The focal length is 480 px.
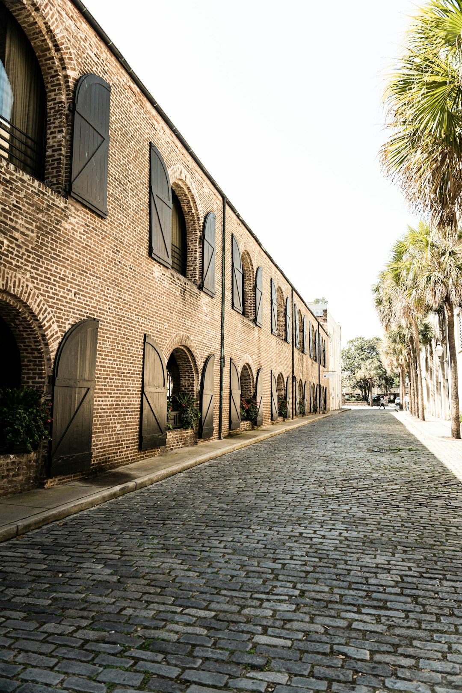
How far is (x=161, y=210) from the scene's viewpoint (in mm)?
11023

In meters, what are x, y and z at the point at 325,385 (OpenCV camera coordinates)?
(8.61, 3.53, 44.19)

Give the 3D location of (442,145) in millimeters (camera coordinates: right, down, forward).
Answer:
(2769, -2634, 6336)

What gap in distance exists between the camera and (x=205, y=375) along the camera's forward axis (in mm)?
13445

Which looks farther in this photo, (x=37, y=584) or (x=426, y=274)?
(x=426, y=274)

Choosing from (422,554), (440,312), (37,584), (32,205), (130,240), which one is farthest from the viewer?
(440,312)

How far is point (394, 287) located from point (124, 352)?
12604mm

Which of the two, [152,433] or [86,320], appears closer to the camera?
[86,320]

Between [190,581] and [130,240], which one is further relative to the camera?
[130,240]

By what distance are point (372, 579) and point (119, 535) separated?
8.40 ft

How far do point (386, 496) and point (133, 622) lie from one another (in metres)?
4.82

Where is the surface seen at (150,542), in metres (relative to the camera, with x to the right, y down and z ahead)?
(-0.79, 1.93, 4.77)

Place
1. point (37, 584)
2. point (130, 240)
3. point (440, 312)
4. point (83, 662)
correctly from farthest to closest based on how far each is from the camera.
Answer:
point (440, 312), point (130, 240), point (37, 584), point (83, 662)

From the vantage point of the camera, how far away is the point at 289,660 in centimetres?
267

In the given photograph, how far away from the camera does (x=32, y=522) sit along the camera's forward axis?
518cm

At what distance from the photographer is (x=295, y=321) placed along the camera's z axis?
1142 inches

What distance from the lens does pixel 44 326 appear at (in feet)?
23.0

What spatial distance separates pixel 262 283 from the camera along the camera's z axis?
20750 millimetres

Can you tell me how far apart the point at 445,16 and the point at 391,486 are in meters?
6.54

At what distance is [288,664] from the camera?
2.63 metres

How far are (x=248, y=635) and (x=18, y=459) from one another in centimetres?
461

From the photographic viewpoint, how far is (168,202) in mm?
11406

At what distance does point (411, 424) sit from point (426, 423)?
90 cm
